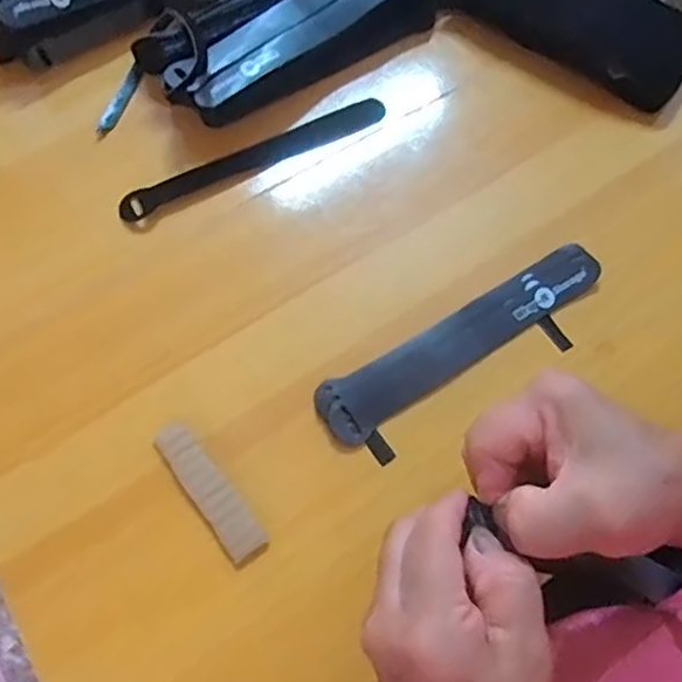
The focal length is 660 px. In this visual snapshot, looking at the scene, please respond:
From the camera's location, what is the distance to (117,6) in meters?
0.48

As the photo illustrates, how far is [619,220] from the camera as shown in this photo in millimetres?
442

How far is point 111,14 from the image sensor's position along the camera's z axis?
18.91 inches

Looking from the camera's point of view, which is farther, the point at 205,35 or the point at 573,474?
the point at 205,35

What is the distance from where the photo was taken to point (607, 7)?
0.48 meters

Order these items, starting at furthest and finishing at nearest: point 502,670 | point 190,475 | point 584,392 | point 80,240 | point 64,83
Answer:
1. point 64,83
2. point 80,240
3. point 190,475
4. point 584,392
5. point 502,670

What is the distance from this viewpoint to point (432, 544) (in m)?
0.26

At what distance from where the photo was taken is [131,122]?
46.4 cm

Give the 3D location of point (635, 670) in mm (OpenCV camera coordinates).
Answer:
(116, 129, 261)

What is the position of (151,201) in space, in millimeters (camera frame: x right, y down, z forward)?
(-127, -94, 444)

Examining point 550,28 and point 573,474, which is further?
point 550,28

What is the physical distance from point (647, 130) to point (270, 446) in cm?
34.9

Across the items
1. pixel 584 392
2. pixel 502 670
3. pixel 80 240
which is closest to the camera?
pixel 502 670

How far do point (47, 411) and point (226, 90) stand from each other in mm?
230

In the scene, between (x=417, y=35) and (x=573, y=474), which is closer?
(x=573, y=474)

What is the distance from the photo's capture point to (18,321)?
406mm

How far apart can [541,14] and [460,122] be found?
0.379 feet

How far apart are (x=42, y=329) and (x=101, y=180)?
4.40 inches

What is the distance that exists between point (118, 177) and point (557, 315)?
1.006 ft

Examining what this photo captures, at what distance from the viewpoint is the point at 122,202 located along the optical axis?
44.3cm

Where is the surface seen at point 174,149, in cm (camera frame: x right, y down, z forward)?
(-11.5, -13.4, 45.5)

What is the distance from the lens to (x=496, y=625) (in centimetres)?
24.5

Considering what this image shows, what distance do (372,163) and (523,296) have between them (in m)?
0.14
